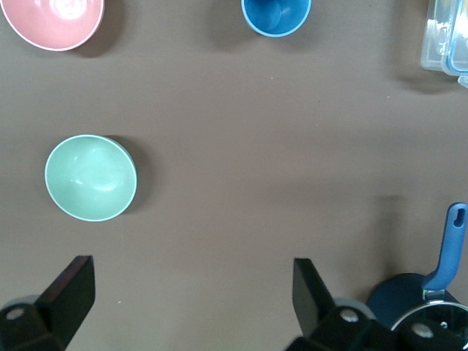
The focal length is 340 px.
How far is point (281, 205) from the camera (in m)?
0.576
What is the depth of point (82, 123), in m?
0.537
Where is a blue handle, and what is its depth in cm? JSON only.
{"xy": [441, 277], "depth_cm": 51.2}
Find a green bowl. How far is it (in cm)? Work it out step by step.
Position in the image: (89, 173)
Edge pixels: (45, 178), (136, 178)
Apparent size = 136 - 45 = 91 px
Physical size ≈ 13.3 cm
Distance from the camera = focal length · physical size / apparent size = 340 · 13.3 / 91 = 49.7 cm
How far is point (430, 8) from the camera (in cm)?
50.4
